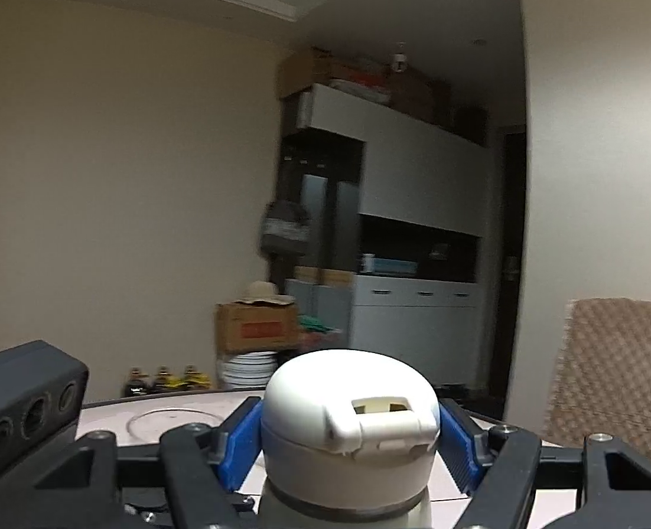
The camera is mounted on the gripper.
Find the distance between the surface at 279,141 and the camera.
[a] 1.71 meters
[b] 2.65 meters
b
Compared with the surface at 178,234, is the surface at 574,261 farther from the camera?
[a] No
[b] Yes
a
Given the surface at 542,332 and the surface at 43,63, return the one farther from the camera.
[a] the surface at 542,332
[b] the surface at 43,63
b
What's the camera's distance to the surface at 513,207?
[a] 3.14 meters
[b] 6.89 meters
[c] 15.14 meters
a
